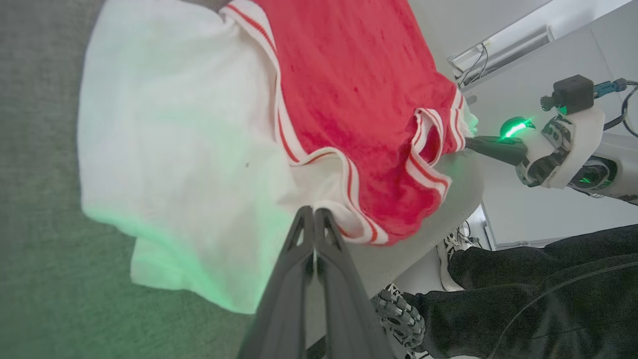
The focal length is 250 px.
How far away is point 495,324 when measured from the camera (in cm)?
42.6

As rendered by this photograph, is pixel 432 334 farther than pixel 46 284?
Yes

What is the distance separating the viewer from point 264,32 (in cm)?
15.1

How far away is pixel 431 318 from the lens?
49.7 centimetres

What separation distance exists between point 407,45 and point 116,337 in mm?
357

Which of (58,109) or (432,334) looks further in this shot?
(432,334)

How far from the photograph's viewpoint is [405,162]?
226 millimetres

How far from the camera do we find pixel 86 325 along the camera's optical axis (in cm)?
8.1

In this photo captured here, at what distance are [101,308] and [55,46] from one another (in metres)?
0.098

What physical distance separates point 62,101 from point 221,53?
7.2 cm

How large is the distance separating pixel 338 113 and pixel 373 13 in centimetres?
15.2

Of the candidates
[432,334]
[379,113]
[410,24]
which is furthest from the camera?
[432,334]

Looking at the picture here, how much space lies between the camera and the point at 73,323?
78mm

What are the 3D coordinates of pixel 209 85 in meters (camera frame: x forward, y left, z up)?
(0.122, 0.054, 0.044)

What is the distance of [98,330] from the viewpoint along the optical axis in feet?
0.272

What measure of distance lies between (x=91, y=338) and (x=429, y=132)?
289 mm

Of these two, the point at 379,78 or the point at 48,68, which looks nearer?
the point at 48,68

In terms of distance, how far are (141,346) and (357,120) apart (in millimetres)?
184

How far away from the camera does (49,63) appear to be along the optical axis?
8.3cm

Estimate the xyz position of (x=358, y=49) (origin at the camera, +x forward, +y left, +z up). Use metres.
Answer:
(0.227, -0.038, 0.116)

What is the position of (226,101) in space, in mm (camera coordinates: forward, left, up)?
(125, 47, 37)

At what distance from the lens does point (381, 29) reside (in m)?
0.263

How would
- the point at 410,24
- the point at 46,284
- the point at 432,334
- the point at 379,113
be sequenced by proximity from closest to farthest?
1. the point at 46,284
2. the point at 379,113
3. the point at 410,24
4. the point at 432,334
